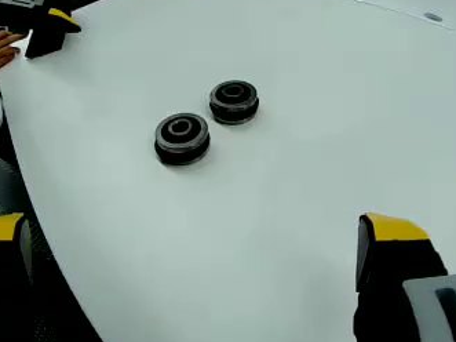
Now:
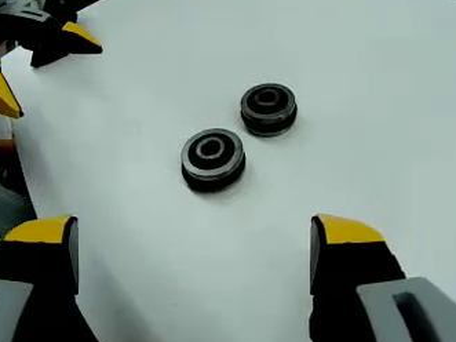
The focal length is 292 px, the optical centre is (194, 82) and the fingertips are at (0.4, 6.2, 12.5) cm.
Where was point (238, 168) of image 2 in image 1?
[202, 145]
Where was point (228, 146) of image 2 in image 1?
[195, 127]
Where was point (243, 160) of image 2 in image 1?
[207, 139]
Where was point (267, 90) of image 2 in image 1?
[234, 85]
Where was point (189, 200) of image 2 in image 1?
[158, 170]
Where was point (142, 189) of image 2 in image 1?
[118, 160]
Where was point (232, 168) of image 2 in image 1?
[197, 144]
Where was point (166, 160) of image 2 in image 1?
[141, 138]
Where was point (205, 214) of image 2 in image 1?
[172, 181]
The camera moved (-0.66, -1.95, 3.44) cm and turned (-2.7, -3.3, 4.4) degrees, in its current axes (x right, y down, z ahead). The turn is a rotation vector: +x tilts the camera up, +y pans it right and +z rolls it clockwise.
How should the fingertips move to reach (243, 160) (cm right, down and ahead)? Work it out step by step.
In image 1: (207, 139)
Lens distortion: small
With the camera's turn undone = (207, 139) rotated by (2.7, 3.3, -4.4) degrees = (228, 123)
Parallax in y = 123 - 160 = -37 px
Pixels from centre = 123 - 82 = 41 px
Depth = (focal length * move down - pixels from centre * move ahead) / parallax = (292 * (-1.95) - 41 * 3.44) / (-37) = (-569.4 - 141.04) / (-37) = -710.44 / (-37) = 19.2 cm
Right of the camera ~ 3.3 cm
Down from the camera ~ 5.3 cm
From the fingertips = (right, down, depth) - fingertips = (3.3, 5.3, 19.2) - (0.4, 6.2, 12.5) = (2.9, -0.9, 6.7) cm
Between the fingers? no
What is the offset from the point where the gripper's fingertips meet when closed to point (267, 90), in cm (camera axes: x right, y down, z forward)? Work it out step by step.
In image 1: (234, 85)
Lens distortion: small
With the camera's turn undone = (234, 85) rotated by (2.7, 3.3, -4.4) degrees = (251, 67)
Parallax in y = 67 - 90 = -23 px
Pixels from centre = 67 - 82 = -15 px
Depth = (focal length * move down - pixels from centre * move ahead) / parallax = (292 * (-1.95) - (-15) * 3.44) / (-23) = (-569.4 - (-51.6)) / (-23) = -517.8 / (-23) = 22.5 cm
Right of the camera ~ 5.8 cm
Down from the camera ~ 0.6 cm
From the fingertips = (right, down, depth) - fingertips = (5.8, 0.6, 22.5) - (0.4, 6.2, 12.5) = (5.4, -5.6, 10.0) cm
Between the fingers? no
